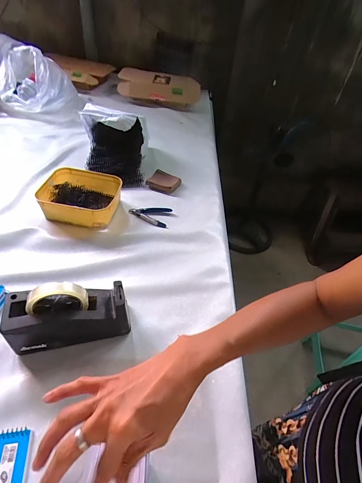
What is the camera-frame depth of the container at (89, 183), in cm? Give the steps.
Edge pixels: (36, 191), (117, 207)
True span parallel to the image plane ≈ 22.6 cm
Span in pixels = sqrt((117 - 36)^2 + (207 - 191)^2) = 83 px
Focal length ≈ 280 px
Distance from the camera = focal length * true span / span in pixels = 280 * 22.6 / 83 = 76.2 cm
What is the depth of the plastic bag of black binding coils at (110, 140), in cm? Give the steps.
Edge pixels: (123, 111), (124, 187)
True span parallel to the image plane ≈ 24.1 cm
Span in pixels = sqrt((124 - 123)^2 + (187 - 111)^2) = 76 px
Distance from the camera = focal length * true span / span in pixels = 280 * 24.1 / 76 = 88.8 cm
